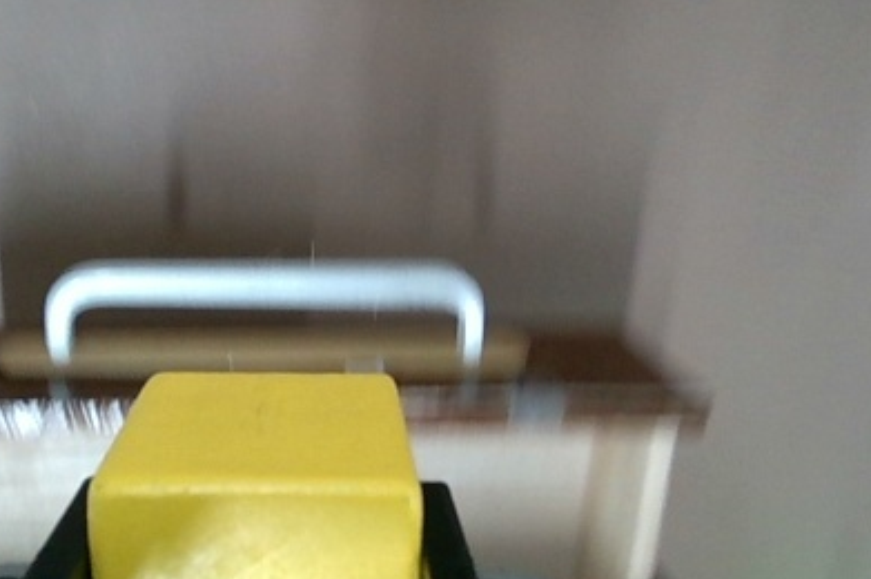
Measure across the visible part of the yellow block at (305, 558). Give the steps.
True size ≈ 5.1 cm
Opposite edges: (92, 558), (424, 558)
Size in the image = 424 - 92 = 332 px
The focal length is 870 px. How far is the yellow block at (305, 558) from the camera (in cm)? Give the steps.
Distance from the camera = focal length × true size / size in the image = 870 × 5.1 / 332 = 13.4 cm
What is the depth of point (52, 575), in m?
0.126
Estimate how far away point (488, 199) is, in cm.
48.7
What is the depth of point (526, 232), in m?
0.495
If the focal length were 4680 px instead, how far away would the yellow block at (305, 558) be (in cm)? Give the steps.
Distance from the camera = focal length × true size / size in the image = 4680 × 5.1 / 332 = 71.9 cm
